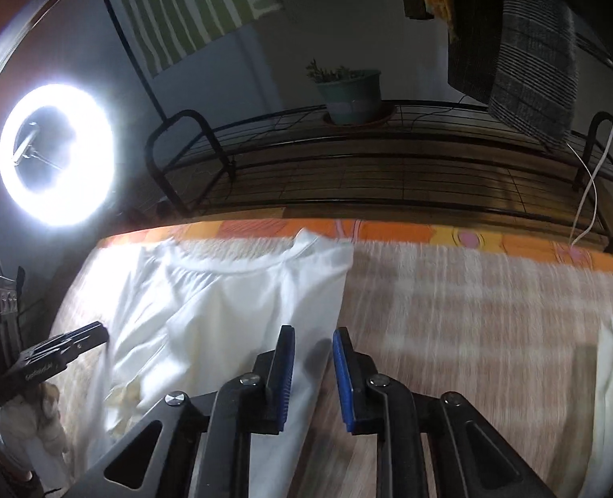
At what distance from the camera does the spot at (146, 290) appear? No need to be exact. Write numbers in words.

two hundred twenty-seven millimetres

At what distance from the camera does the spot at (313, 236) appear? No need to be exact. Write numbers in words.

one hundred eighty-seven millimetres

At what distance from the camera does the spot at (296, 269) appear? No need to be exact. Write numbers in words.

one hundred sixty-nine millimetres

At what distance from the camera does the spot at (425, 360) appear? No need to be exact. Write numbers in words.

one hundred twenty-four millimetres

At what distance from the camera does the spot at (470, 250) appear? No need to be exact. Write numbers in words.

one hundred fifty-eight millimetres

